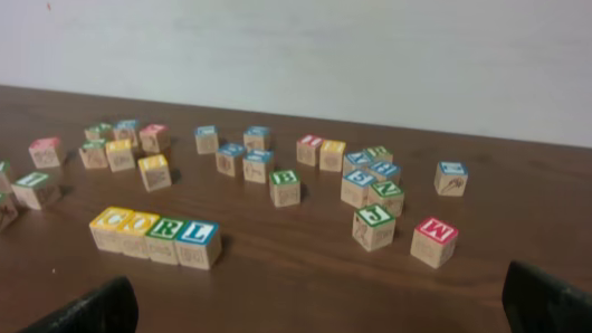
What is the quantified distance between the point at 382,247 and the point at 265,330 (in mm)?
142

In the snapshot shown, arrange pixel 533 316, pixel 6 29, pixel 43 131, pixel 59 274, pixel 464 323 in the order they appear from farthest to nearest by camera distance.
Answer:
pixel 6 29, pixel 43 131, pixel 59 274, pixel 464 323, pixel 533 316

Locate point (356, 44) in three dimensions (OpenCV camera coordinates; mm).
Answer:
(96, -191, 562)

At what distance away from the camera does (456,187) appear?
16.64 inches

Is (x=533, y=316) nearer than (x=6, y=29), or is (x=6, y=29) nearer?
(x=533, y=316)

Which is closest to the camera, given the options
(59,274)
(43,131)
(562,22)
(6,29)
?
(59,274)

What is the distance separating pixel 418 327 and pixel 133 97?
681 mm

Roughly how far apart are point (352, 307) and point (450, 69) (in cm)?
40.4

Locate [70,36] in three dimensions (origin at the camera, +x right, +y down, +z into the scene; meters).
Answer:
(-0.435, -0.252, 0.715)

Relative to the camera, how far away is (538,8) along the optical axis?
46.7 centimetres

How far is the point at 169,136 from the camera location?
582mm

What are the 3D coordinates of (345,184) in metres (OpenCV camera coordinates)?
(0.057, 0.021, 0.412)

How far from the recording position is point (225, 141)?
0.568 m

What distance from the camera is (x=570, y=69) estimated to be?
490 millimetres

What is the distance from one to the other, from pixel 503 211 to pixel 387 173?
13.8 cm

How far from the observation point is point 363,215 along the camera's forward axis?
35.3 cm

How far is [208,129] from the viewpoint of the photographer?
1.736 feet

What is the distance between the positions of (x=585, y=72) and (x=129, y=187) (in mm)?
633

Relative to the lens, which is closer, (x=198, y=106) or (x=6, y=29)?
(x=198, y=106)

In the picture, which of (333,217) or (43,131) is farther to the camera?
(43,131)

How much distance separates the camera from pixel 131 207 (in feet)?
1.383

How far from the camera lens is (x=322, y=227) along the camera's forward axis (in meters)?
0.386

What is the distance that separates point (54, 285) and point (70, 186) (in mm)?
174
